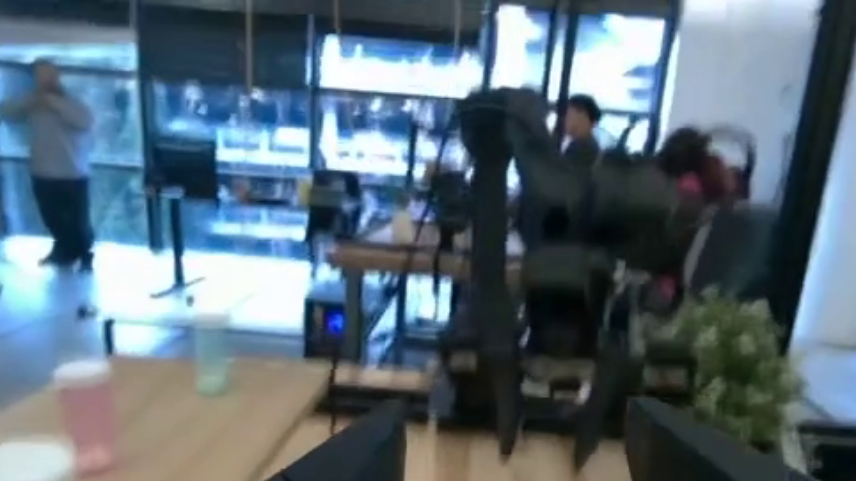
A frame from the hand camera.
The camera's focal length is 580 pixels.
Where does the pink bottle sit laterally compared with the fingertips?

Best guess: 0.219 meters to the left.

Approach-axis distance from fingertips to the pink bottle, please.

Close to 0.187 meters.

